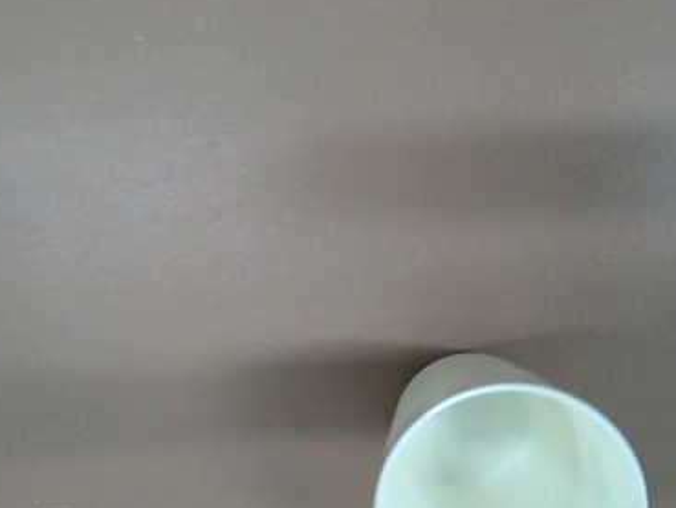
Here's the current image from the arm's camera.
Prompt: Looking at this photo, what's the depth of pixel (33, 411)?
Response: 28.5 cm

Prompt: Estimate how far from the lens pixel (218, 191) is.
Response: 27.4 cm

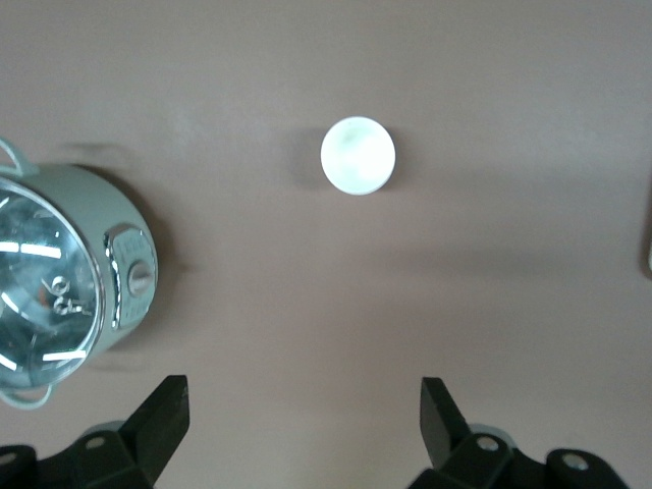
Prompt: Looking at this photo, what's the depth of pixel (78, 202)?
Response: 41.6 cm

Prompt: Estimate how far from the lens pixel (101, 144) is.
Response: 50.6 cm

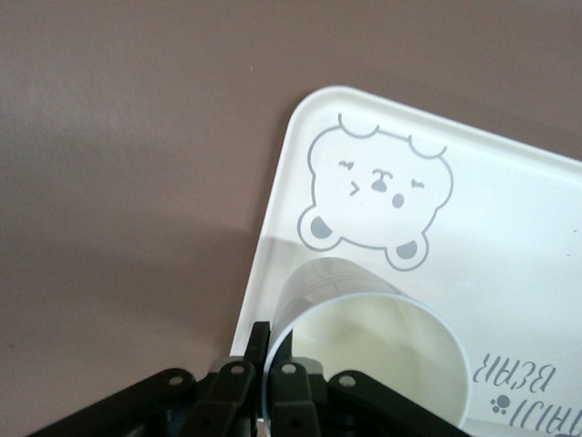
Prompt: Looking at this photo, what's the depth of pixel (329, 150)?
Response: 22.8 cm

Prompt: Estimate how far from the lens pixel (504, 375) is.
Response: 26.0 cm

